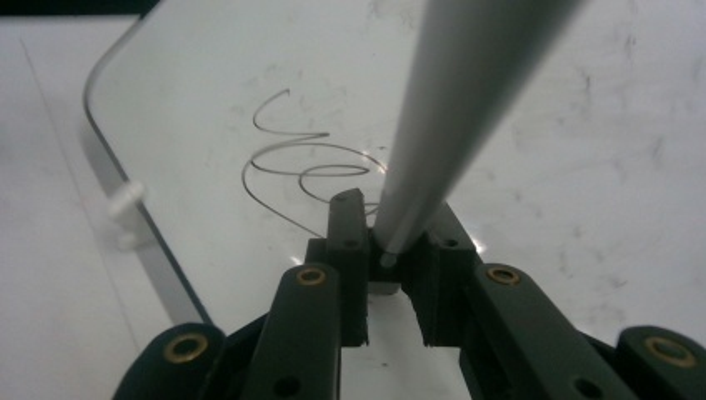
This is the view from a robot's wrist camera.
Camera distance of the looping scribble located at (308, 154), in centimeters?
14.7
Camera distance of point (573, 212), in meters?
0.106
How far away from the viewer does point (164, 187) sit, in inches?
6.7
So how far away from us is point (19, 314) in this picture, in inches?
6.1
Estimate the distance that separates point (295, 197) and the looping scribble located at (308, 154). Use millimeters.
19
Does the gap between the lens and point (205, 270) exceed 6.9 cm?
Yes
